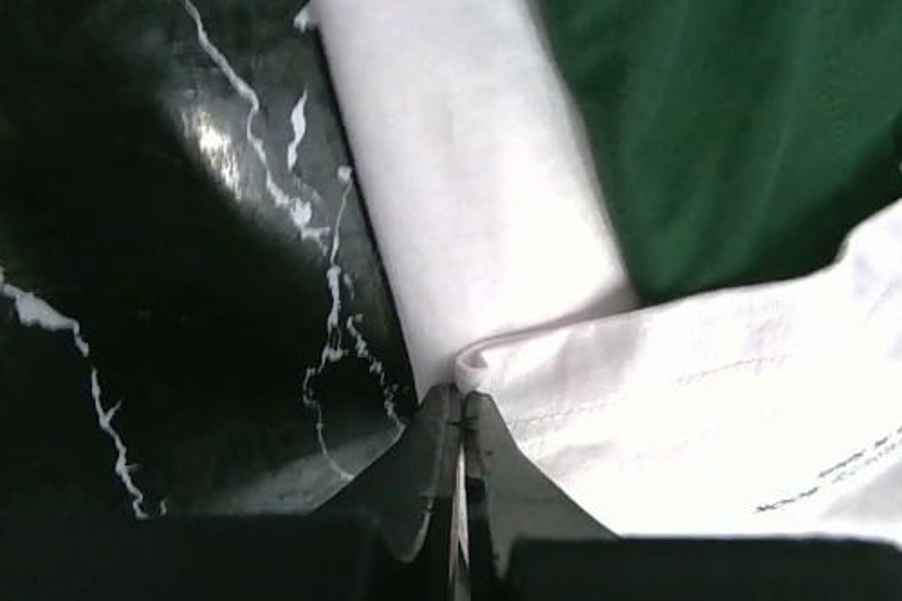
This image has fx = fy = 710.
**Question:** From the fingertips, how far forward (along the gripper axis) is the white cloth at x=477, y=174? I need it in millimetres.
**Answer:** Approx. 25 mm

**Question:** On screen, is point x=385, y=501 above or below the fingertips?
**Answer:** Below

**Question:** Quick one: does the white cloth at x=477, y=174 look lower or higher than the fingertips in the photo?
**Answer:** Higher

